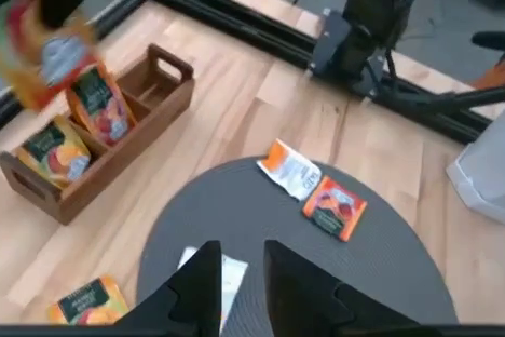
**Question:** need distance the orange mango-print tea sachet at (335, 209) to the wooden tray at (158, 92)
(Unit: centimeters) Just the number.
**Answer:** 28.7

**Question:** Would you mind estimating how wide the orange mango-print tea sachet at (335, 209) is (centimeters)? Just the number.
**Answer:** 6.8

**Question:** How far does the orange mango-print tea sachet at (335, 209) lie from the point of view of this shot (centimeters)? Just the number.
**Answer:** 45.0

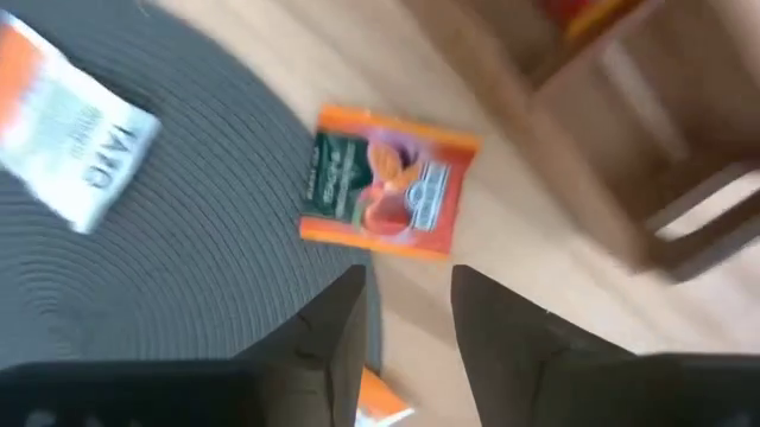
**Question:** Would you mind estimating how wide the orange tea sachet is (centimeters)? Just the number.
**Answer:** 7.2

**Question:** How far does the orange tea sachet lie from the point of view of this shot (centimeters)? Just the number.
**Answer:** 18.3

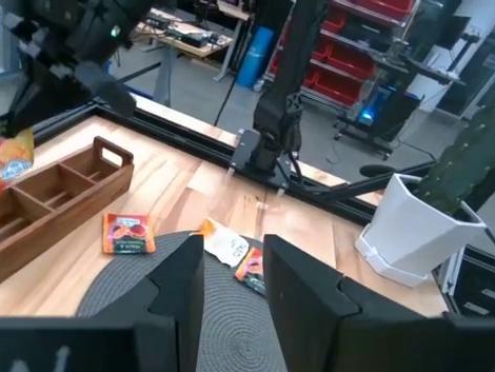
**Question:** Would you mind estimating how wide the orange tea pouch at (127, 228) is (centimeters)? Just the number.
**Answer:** 6.6

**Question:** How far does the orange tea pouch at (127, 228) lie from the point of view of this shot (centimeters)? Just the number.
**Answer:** 46.6

